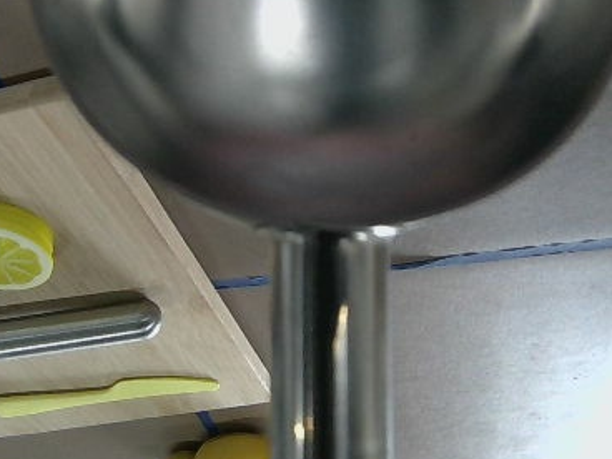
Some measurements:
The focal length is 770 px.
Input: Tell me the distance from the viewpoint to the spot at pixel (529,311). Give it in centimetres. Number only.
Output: 52.7
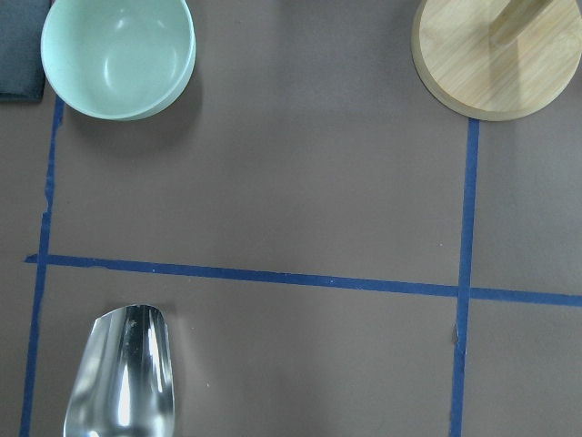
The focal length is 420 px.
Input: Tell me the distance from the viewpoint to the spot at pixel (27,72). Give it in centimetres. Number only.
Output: 40.6
